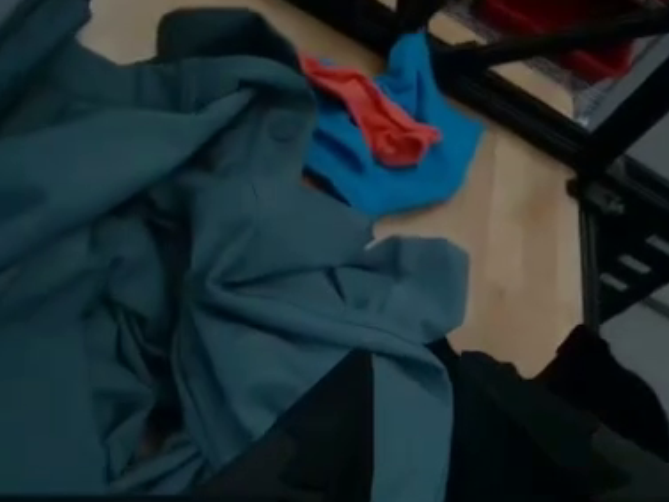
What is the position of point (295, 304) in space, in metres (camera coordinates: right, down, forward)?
(-0.021, 0.029, 0.310)

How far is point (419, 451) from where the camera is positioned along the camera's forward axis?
0.912ft

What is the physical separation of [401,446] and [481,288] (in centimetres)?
26.1

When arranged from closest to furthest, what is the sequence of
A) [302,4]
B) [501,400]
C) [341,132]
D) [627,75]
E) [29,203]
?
[501,400] → [29,203] → [341,132] → [302,4] → [627,75]

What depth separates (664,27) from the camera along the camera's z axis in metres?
0.567

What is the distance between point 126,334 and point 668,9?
0.584m

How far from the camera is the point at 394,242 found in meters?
0.438

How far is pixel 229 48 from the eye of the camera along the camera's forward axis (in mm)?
379

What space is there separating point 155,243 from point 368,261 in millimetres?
161

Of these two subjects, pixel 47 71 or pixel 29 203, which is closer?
pixel 29 203

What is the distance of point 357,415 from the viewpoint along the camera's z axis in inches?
3.05

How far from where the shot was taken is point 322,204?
35.9 centimetres

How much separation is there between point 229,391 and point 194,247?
7.8 centimetres

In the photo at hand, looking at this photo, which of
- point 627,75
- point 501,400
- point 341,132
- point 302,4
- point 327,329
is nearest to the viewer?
point 501,400

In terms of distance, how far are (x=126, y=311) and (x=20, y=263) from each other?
70 millimetres

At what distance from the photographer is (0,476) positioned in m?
0.233

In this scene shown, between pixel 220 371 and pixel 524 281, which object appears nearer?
pixel 220 371

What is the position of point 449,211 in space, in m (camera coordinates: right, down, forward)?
(0.112, -0.037, 0.554)

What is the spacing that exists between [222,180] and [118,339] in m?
0.102

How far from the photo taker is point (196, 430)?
0.884 ft

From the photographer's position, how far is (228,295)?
293 millimetres

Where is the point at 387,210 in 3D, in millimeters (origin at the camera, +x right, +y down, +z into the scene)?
(46, -34, 493)

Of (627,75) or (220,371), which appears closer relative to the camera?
(220,371)
